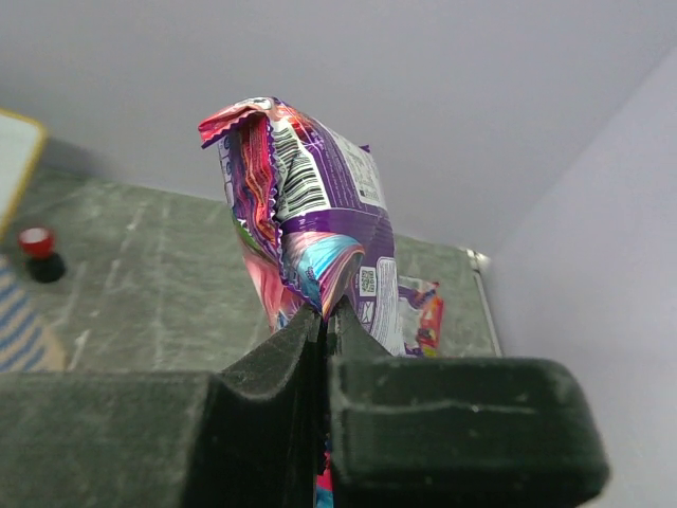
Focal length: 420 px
Between point (541,345) and point (57,259), the lens is nearest to point (57,259).
Between point (582,199) and point (264,176), the lens is nearest to point (264,176).
From the viewpoint of this photo, point (639,158) is 54.0 centimeters away.
